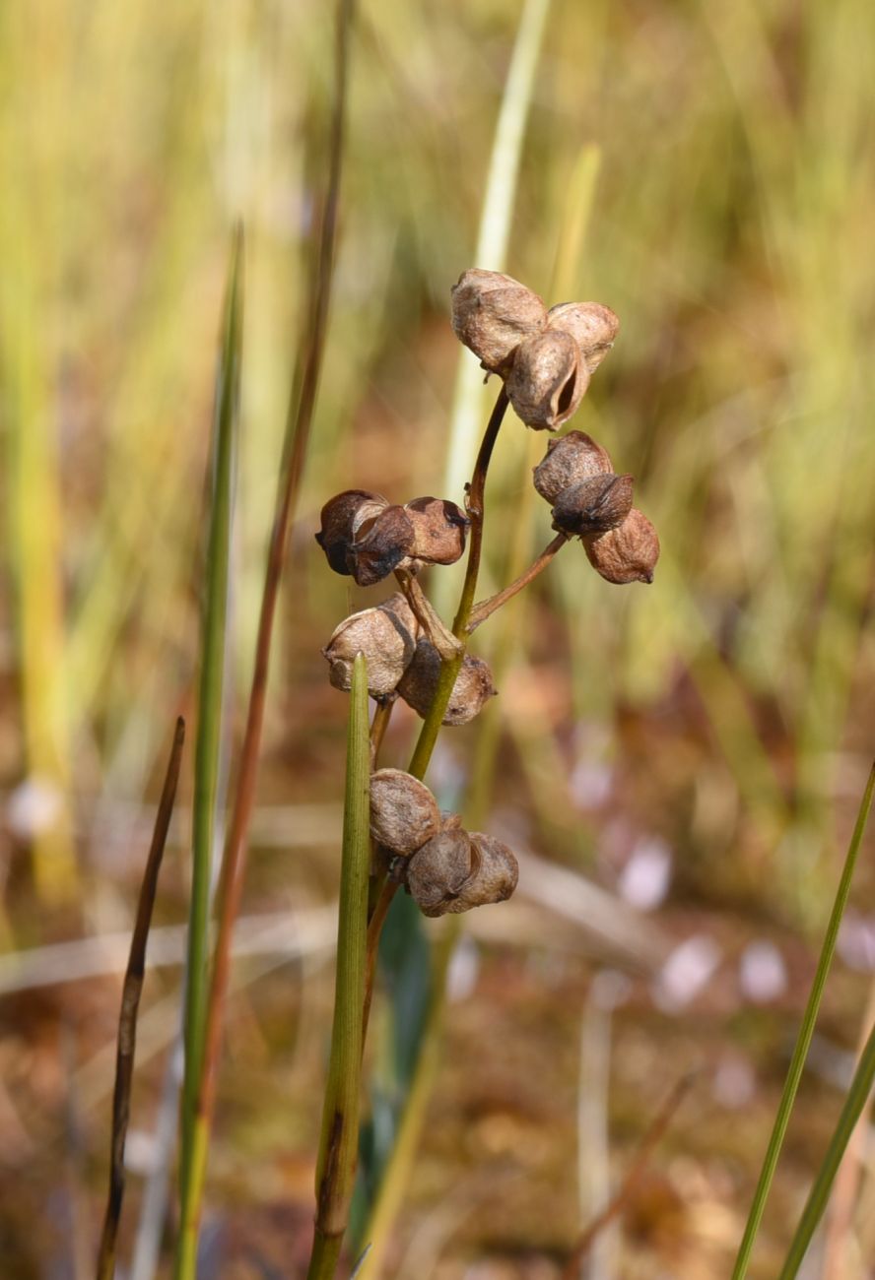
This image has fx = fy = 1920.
how far between the grass blade near x=208, y=695 and the reddish brown stem near x=515, y=585 0.031 meters
